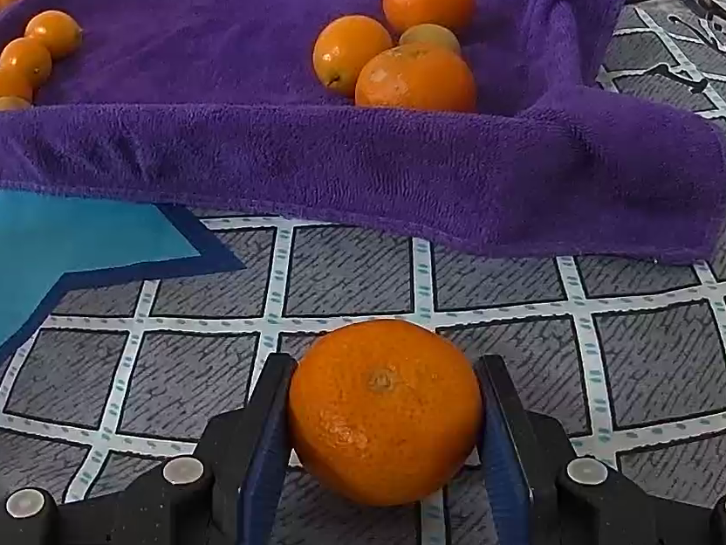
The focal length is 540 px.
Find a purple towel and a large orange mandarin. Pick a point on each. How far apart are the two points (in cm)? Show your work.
Purple towel: at (226, 10), depth ~ 28.1 cm
Large orange mandarin: at (381, 400), depth ~ 9.5 cm
Offset across the image ~ 18.2 cm
Depth offset = 28.1 - 9.5 = 18.6 cm
Distance = sqrt(offset across the image**2 + depth offset**2) = sqrt(18.2**2 + 18.6**2) = 26.0 cm
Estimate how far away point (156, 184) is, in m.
0.17
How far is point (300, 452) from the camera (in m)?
0.10
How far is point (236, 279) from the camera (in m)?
0.16
